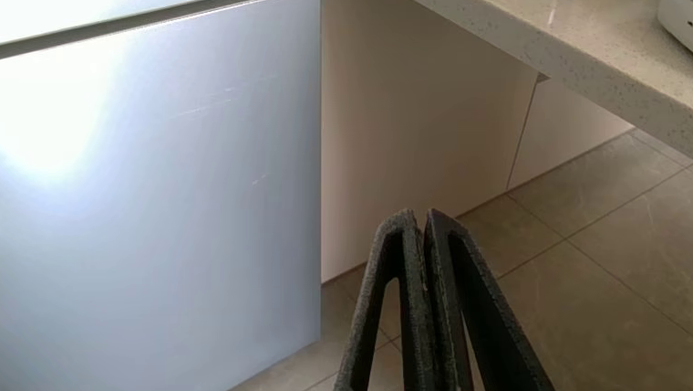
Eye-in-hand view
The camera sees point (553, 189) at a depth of 166.3 cm.
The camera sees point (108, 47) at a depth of 67.2 cm.
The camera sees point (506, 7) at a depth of 61.0 cm.
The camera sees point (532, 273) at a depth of 143.0 cm.
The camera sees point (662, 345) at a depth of 127.8 cm.
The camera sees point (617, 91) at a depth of 53.1 cm.
